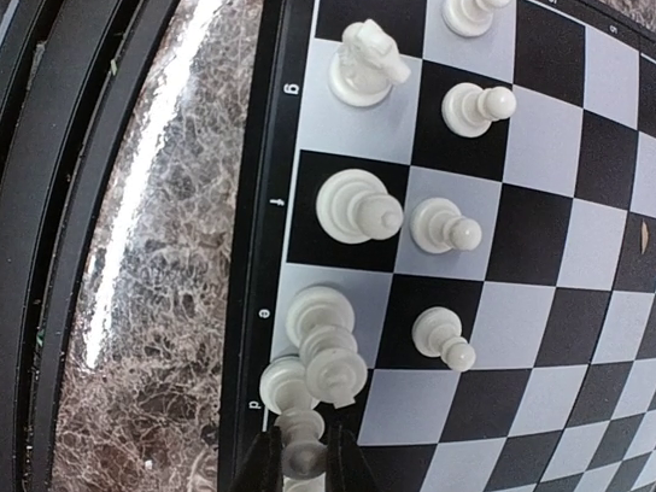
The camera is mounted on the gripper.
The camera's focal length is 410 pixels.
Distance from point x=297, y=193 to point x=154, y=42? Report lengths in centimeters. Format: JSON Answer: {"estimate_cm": 6.7}
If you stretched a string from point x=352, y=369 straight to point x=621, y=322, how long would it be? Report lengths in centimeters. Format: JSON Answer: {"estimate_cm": 13.2}
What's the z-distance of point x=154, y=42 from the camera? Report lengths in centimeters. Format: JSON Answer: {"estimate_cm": 11.0}
